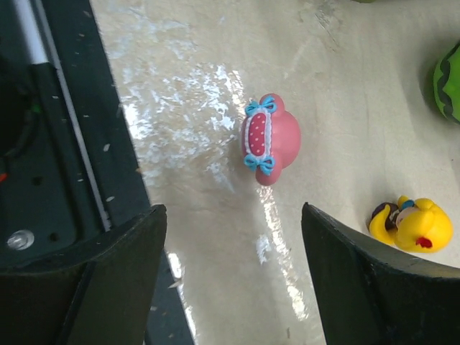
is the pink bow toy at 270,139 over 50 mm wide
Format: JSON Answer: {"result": false}
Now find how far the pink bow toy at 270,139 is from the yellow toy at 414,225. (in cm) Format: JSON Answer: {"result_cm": 10.9}
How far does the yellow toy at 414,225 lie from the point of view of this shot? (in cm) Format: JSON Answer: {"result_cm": 17.8}
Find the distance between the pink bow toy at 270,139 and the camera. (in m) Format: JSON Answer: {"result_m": 0.164}
